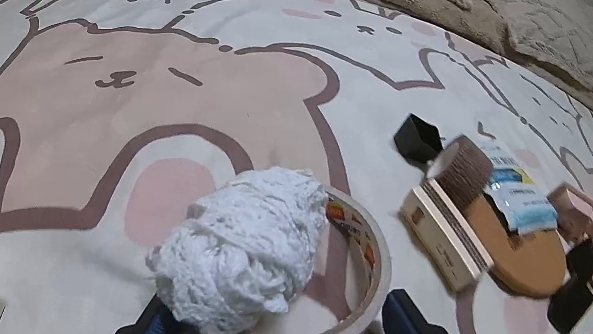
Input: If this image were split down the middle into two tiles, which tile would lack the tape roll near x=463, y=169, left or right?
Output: left
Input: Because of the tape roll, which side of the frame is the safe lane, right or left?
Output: left
